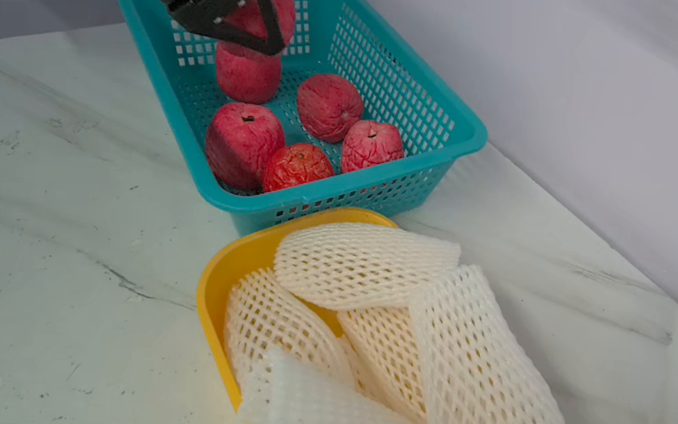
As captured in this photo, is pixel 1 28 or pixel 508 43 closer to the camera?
pixel 508 43

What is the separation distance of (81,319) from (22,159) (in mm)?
188

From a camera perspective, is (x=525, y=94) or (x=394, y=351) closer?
(x=394, y=351)

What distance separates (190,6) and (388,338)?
0.255 metres

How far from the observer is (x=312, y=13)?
2.047ft

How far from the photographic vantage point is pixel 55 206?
457 mm

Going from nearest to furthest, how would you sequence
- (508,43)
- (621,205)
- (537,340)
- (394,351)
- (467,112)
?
1. (394,351)
2. (537,340)
3. (467,112)
4. (621,205)
5. (508,43)

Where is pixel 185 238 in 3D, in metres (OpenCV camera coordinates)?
(-0.131, 0.022, 0.445)

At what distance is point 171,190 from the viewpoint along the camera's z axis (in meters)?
0.482

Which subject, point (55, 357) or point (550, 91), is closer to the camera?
point (55, 357)

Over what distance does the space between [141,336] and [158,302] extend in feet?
0.094

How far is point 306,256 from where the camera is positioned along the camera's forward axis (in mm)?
345

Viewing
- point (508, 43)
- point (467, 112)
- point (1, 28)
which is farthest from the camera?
point (1, 28)

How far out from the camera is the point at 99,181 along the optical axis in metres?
0.480

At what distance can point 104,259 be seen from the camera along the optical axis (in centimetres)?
42.3

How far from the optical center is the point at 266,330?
30.7 cm

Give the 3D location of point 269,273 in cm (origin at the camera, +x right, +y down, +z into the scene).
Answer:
(-4.9, 4.4, 37.2)

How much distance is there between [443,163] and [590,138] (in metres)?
0.234

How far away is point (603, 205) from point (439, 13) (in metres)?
0.336

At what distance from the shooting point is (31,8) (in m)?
0.655

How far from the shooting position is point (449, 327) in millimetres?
284

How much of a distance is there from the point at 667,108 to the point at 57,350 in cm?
56.9

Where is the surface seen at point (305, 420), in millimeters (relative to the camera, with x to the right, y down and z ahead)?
(-13, 91, 222)
